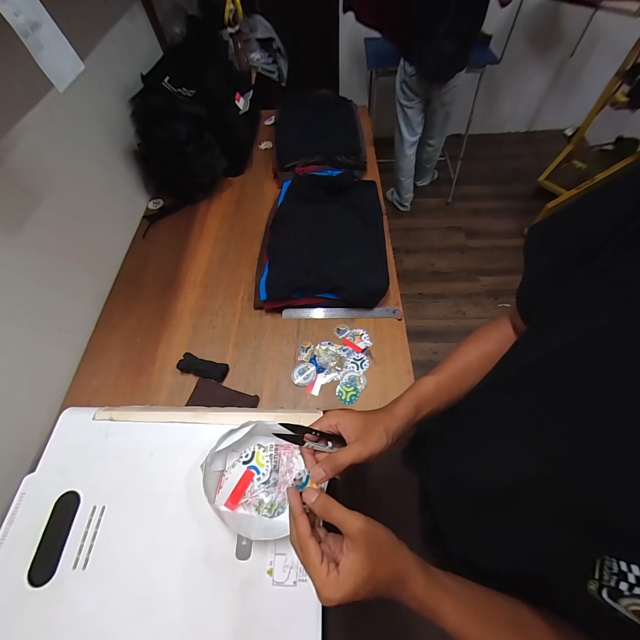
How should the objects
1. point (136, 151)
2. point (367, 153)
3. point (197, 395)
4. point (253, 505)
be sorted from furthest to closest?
point (367, 153) → point (136, 151) → point (197, 395) → point (253, 505)

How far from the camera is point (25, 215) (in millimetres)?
763

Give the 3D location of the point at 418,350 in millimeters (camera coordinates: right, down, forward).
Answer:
(538, 169, 1631)

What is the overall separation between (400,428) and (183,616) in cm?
41.5

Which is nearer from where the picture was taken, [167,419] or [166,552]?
[166,552]

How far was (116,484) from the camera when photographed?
1.662 ft

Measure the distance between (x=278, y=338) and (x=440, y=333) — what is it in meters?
1.170

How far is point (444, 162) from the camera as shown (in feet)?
7.944

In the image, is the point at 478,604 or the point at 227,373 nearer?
the point at 478,604

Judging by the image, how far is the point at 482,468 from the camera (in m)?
0.485

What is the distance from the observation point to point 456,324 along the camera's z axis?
171.6 cm

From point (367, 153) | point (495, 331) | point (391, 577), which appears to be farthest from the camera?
point (367, 153)

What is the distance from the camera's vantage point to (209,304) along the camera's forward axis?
90.1cm

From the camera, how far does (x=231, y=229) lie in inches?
41.31

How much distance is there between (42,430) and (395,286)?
1.016 m

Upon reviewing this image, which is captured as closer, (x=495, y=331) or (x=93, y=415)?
(x=495, y=331)

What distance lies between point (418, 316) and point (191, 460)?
58.25 inches

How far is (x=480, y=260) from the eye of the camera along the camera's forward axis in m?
2.008

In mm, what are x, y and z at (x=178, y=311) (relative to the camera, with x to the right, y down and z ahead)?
(-423, -25, 889)

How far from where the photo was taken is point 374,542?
29.2 cm

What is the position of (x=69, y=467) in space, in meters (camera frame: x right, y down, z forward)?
(-0.435, 0.257, 0.518)

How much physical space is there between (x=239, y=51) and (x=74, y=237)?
107.6cm

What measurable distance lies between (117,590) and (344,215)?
105.4cm
